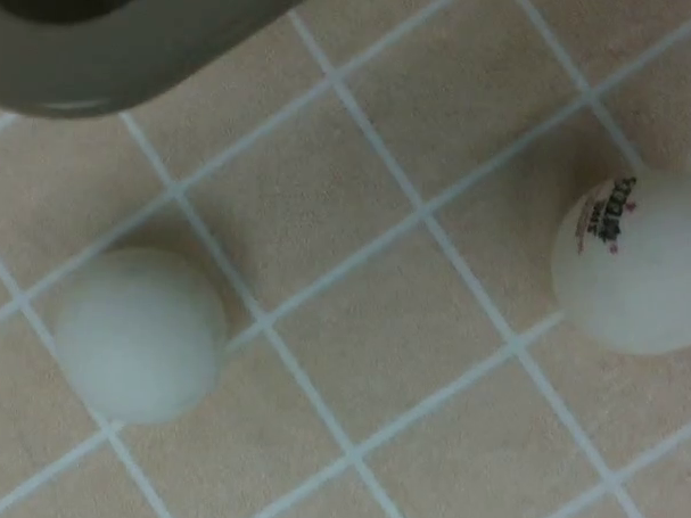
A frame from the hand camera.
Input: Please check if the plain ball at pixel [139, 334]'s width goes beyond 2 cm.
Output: Yes.
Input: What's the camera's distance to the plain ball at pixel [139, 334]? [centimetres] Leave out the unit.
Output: 22.0
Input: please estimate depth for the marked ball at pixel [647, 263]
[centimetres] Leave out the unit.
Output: 21.1
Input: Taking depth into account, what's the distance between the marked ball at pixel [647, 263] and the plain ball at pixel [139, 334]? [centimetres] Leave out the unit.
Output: 10.6
